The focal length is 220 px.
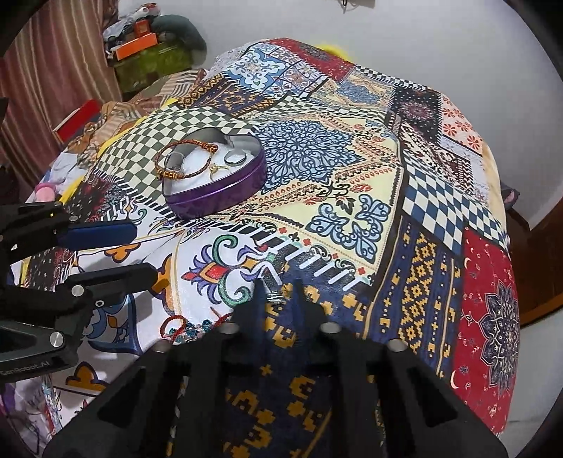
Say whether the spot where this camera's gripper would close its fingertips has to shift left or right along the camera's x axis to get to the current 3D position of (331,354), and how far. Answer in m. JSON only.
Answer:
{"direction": "right", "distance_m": 0.021}

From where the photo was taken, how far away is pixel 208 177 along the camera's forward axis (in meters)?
0.184

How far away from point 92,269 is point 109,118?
0.845 m

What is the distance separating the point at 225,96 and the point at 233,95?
1.6 centimetres

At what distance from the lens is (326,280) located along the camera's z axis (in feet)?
0.412

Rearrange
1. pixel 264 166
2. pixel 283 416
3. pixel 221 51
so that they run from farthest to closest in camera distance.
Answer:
pixel 221 51 > pixel 264 166 > pixel 283 416

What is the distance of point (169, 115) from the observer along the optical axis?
0.922ft

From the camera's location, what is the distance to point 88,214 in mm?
189

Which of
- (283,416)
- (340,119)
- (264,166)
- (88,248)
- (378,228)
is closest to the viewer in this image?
(283,416)

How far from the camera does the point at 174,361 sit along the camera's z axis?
64mm

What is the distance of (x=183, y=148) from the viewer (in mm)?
207

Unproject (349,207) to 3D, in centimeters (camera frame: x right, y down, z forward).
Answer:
(5.4, -1.8, 14.9)

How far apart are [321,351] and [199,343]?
4.7 centimetres

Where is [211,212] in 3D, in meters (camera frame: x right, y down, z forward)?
(-0.057, -0.018, 0.190)

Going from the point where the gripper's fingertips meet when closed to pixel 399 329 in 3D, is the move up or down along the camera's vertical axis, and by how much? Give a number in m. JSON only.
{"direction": "down", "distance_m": 0.024}

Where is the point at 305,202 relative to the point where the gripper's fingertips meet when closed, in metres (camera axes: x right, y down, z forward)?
(0.021, -0.058, 0.027)

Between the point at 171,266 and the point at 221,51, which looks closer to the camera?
the point at 171,266

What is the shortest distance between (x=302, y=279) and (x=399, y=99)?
0.605 metres

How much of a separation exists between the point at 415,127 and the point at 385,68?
87.6 cm

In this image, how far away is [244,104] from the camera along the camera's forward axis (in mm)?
339

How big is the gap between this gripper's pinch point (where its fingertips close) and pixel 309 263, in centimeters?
2.7

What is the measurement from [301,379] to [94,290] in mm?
111

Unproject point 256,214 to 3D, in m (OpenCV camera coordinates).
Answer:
(-0.013, -0.014, 0.161)

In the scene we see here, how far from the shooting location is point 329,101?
388 mm

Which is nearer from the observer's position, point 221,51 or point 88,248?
point 88,248

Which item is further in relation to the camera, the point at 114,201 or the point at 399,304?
the point at 114,201

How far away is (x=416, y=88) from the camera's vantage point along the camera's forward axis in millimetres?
432
